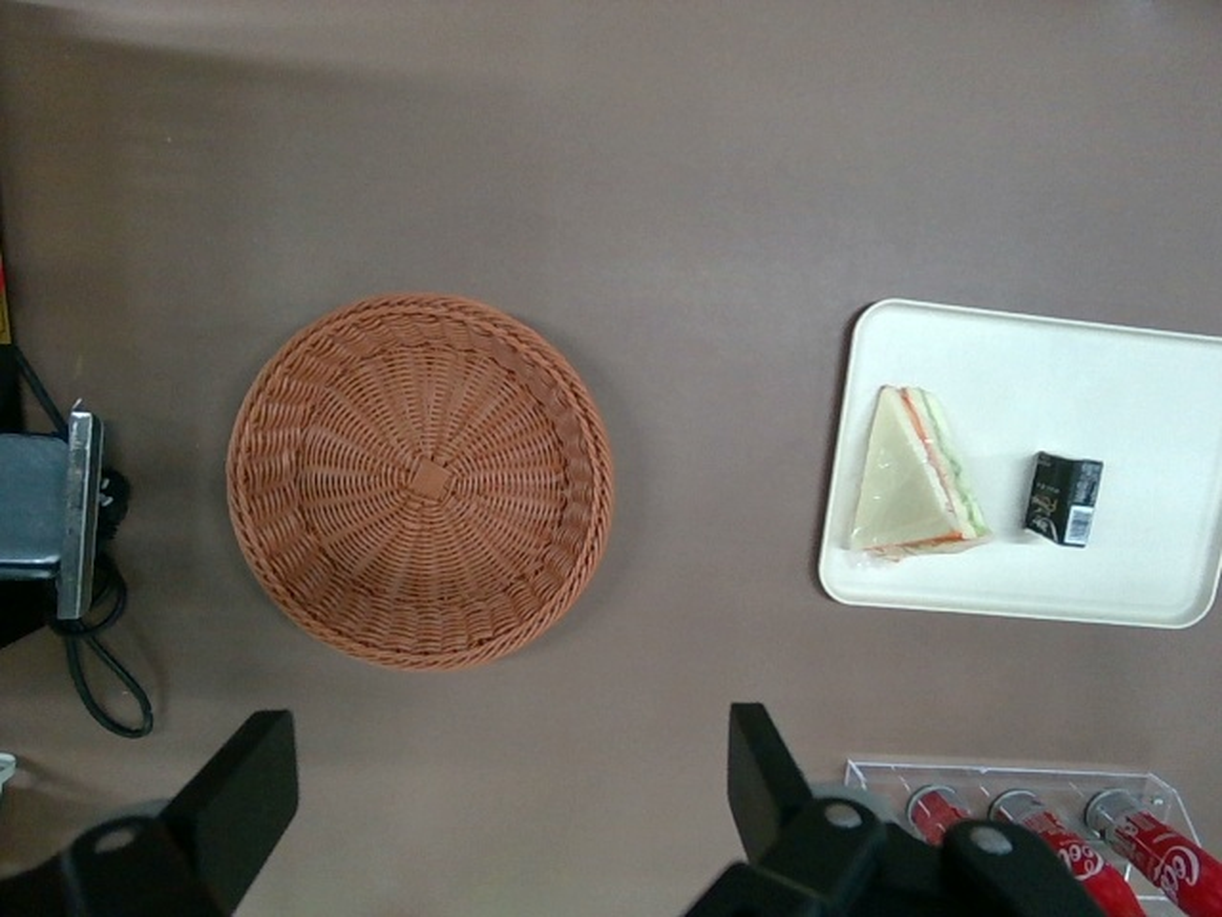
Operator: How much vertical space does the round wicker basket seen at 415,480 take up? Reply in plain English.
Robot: It stands 0.055 metres high.
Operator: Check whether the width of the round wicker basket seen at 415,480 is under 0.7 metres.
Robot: Yes.
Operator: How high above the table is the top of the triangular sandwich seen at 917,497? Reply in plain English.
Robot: Its top is 0.108 metres up.
